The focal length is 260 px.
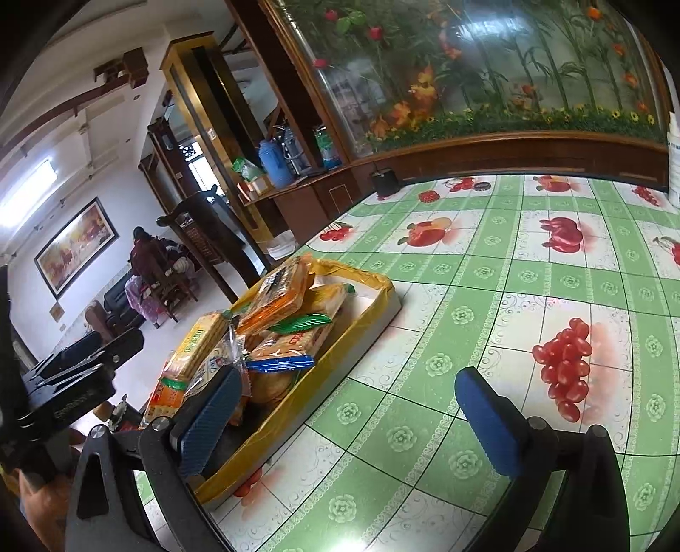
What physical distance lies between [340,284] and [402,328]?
0.088 meters

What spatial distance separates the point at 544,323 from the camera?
0.178 metres

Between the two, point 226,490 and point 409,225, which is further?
point 409,225

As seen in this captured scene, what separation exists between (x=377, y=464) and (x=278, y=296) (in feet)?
0.500

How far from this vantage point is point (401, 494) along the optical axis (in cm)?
13.0

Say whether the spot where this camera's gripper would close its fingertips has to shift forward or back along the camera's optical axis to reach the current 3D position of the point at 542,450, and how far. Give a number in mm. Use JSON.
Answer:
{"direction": "back", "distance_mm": 80}

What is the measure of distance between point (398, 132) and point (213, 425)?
1.386 meters

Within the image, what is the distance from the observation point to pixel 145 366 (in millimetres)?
2193

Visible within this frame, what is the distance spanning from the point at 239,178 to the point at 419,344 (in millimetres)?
2122

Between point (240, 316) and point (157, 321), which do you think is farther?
point (157, 321)

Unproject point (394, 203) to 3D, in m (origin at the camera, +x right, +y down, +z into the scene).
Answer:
(0.101, -0.190, 0.529)

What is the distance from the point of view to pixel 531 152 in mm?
782

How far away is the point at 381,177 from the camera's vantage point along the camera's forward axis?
55.9 centimetres

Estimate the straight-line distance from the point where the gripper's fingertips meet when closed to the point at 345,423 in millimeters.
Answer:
94

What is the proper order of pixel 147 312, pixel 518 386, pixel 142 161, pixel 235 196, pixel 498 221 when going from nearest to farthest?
pixel 518 386 → pixel 498 221 → pixel 235 196 → pixel 147 312 → pixel 142 161

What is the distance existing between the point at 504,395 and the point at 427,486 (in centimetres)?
8.3

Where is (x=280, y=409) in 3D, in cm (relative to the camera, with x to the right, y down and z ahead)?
(-5.1, 9.0, 18.3)

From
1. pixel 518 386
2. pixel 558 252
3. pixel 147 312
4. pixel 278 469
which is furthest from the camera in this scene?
pixel 147 312

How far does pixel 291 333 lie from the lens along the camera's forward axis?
242mm

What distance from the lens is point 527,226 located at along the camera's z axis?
289 millimetres

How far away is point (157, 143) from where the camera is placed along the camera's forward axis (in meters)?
2.510

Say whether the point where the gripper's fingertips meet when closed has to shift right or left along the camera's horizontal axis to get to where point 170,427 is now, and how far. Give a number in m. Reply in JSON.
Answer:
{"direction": "left", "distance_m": 0.059}

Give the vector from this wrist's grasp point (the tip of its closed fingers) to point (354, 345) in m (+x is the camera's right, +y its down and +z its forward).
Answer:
(0.006, 0.010, 0.098)

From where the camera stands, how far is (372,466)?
0.507 feet

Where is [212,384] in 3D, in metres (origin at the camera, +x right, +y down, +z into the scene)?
(-0.053, 0.036, 0.090)

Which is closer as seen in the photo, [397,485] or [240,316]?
[397,485]

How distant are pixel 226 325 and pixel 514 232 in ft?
1.236
